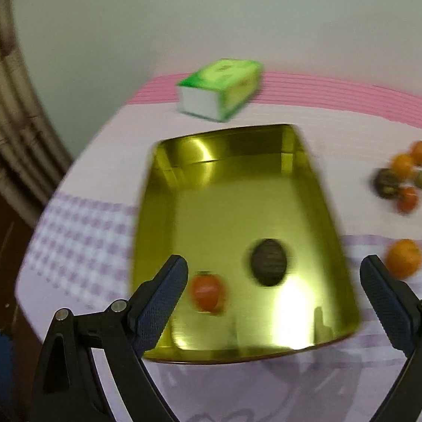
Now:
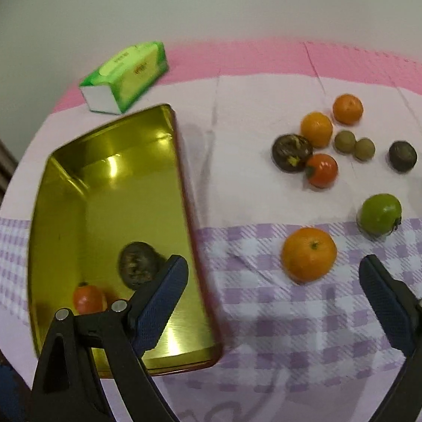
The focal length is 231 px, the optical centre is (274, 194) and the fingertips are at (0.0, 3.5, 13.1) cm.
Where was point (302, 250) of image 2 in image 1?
[404, 254]
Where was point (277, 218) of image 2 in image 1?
[375, 232]
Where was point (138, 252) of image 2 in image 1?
[276, 246]
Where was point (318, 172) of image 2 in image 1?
[406, 200]
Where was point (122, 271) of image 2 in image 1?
[255, 262]
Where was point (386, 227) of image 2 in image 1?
out of view
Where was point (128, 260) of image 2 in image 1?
[267, 252]
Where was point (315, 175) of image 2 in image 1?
[403, 202]
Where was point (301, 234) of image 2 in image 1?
[402, 243]
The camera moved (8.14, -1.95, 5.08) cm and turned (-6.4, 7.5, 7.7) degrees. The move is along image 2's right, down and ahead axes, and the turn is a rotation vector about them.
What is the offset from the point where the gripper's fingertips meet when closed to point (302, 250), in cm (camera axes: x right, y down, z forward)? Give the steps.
In image 1: (404, 254)
Lens distortion: too large to triangulate
Depth by eye ≈ 15.3 cm
Right of the camera = (x - centre x) * depth / focal length = (302 - 274) * 15.3 / 231 = 1.9 cm
Down from the camera = (y - centre y) * depth / focal length = (250 - 194) * 15.3 / 231 = 3.7 cm
From the fingertips = (right, down, depth) - fingertips = (1.9, 3.7, 15.3) - (0.0, 3.5, 13.1) = (1.9, 0.2, 2.2) cm
Between the fingers? no
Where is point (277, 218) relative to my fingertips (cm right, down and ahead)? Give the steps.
In image 1: (375, 232)
Lens distortion: too large to triangulate
Depth by eye ≈ 19.8 cm
Right of the camera = (x - centre x) * depth / focal length = (277 - 274) * 19.8 / 231 = 0.3 cm
Down from the camera = (y - centre y) * depth / focal length = (218 - 194) * 19.8 / 231 = 2.1 cm
From the fingertips = (right, down, depth) - fingertips = (0.3, 2.1, 19.8) - (0.0, 3.5, 13.1) = (0.3, -1.4, 6.7) cm
Between the fingers? no
